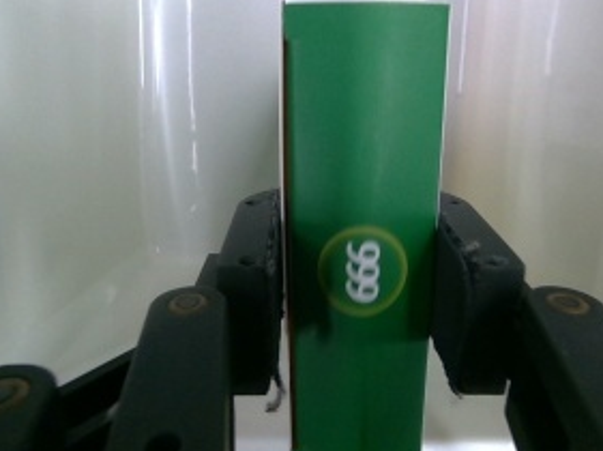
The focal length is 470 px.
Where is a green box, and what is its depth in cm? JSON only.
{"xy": [365, 48], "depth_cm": 7.7}
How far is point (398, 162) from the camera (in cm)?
8.2
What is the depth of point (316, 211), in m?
0.084
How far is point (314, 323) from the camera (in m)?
0.088
